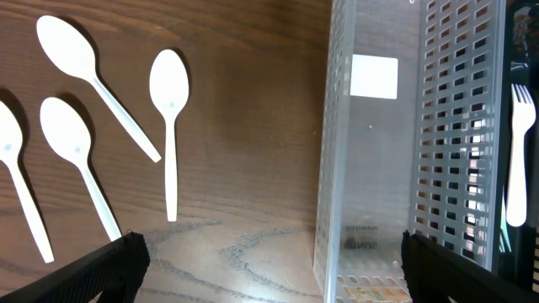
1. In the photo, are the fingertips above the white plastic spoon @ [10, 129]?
no
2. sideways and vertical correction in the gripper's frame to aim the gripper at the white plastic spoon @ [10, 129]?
248 mm to the left, then 23 mm down
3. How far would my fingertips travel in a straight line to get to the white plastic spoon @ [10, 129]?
around 302 mm
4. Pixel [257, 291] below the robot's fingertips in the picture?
yes
